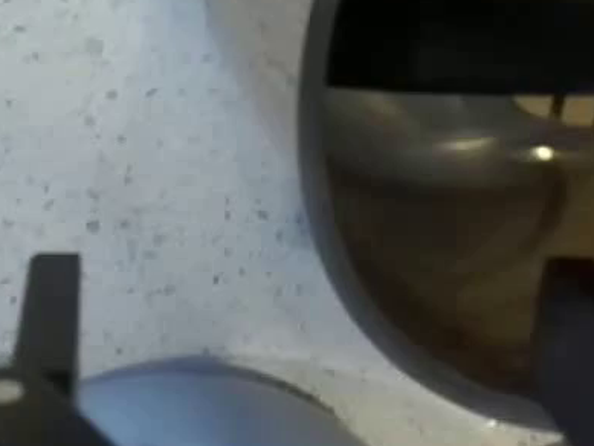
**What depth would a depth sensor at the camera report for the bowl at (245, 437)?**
31.9 cm.

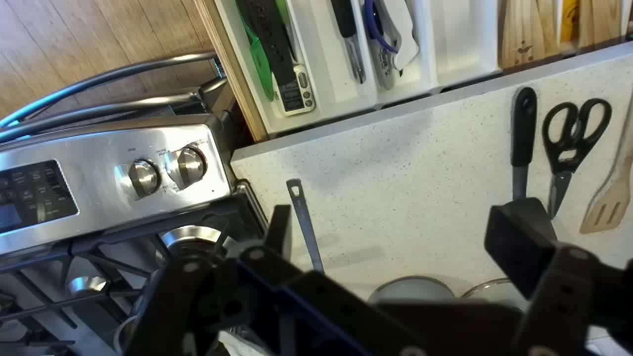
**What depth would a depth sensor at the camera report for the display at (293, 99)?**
61.0 cm.

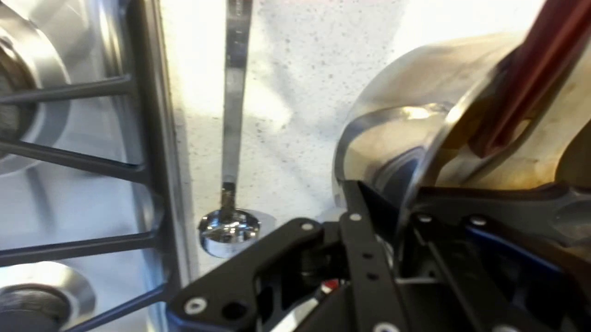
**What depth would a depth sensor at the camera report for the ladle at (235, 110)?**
29.7 cm.

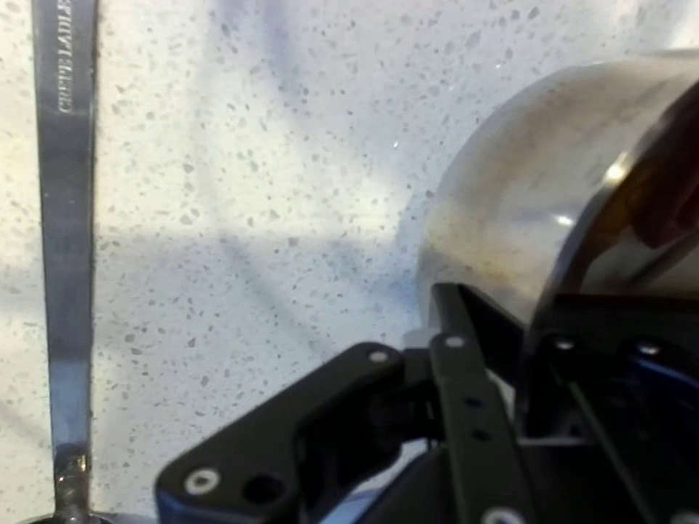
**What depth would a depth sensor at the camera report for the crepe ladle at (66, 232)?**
20.9 cm.

